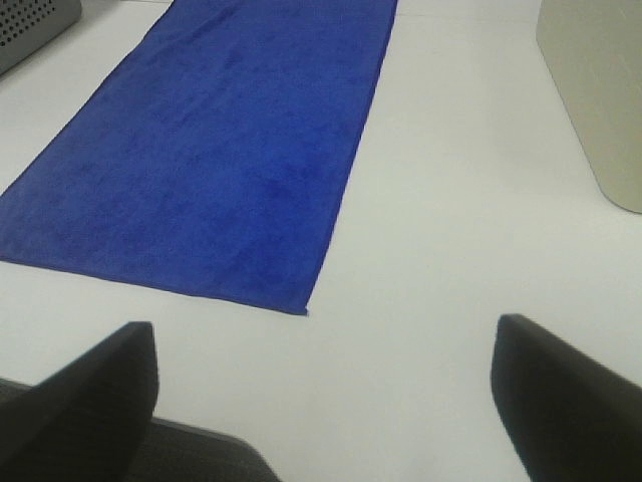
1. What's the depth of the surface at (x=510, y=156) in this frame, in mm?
508 millimeters
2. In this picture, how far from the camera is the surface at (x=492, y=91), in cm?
57.5 centimeters
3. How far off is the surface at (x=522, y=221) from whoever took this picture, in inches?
17.9 inches
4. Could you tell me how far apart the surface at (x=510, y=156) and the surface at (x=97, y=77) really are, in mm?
483 millimeters
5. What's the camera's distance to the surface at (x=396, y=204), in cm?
47.5 centimeters
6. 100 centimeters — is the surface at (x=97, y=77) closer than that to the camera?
yes
